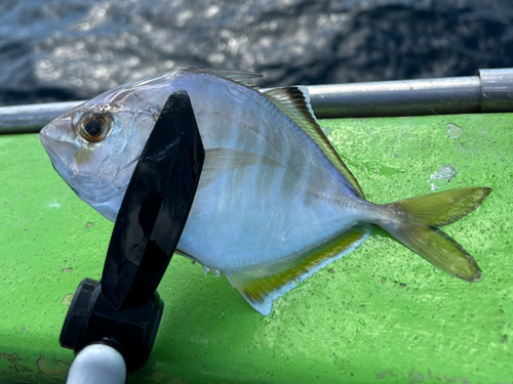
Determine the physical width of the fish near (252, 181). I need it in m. approximately 0.097 meters
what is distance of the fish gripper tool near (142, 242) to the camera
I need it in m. approximately 0.312 meters
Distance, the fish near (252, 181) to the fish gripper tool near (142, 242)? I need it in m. approximately 0.063 meters
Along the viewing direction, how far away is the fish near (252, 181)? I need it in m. approximately 0.336 meters
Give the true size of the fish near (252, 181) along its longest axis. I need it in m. approximately 0.230 meters
